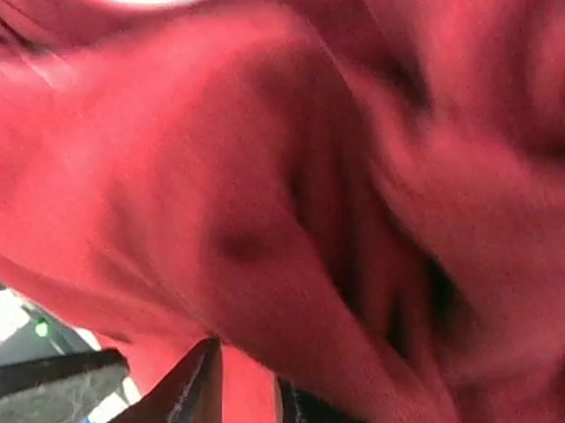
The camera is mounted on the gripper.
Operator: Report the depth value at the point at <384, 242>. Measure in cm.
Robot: 11.3
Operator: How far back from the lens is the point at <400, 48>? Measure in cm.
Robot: 10.4
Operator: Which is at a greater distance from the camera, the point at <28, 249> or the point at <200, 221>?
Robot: point at <28, 249>
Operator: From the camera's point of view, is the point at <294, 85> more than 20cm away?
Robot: No
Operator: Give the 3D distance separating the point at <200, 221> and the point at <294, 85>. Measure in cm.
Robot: 2.8
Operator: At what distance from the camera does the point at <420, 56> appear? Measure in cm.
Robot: 10.0
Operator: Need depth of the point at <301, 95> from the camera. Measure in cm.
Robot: 10.9
